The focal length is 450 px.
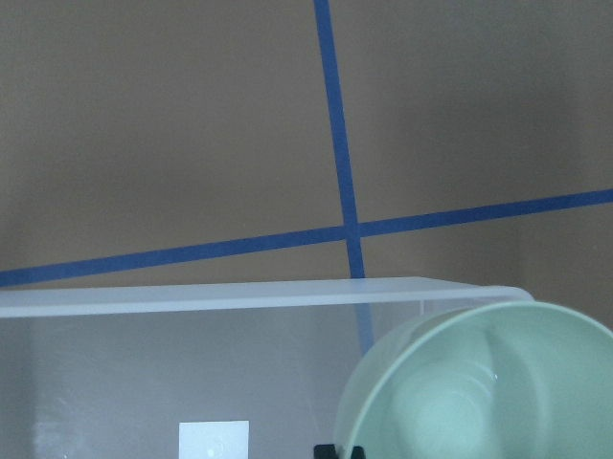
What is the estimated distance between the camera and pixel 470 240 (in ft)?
1.035

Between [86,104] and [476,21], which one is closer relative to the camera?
[86,104]

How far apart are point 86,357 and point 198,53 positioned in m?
0.205

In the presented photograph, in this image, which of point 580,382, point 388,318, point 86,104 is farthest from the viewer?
point 388,318

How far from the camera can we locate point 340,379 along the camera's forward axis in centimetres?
30.2

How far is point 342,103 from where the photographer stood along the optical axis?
299mm

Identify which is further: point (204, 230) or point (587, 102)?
point (587, 102)

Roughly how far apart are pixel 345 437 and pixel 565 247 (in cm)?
25.0

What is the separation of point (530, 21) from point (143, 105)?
0.897 feet

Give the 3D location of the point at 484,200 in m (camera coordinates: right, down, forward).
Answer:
(0.126, -0.023, 0.316)

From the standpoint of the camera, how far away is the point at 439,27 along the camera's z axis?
0.306 meters

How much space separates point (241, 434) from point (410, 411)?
0.419 feet

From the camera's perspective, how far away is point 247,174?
29.1cm

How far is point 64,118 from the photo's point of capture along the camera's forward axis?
27.4 cm

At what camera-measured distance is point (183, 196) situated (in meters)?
0.286

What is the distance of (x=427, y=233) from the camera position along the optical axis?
1.020 feet

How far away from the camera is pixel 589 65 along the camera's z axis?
0.324 m

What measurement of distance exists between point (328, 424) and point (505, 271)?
0.165m

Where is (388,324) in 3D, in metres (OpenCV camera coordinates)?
(0.056, 0.064, 0.308)

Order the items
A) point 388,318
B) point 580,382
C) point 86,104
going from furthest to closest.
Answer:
point 388,318
point 86,104
point 580,382

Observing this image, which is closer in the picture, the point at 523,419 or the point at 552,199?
the point at 523,419

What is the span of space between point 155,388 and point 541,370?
0.736ft

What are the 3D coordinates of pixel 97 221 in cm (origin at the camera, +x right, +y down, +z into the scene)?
(-13.1, -0.7, 27.9)
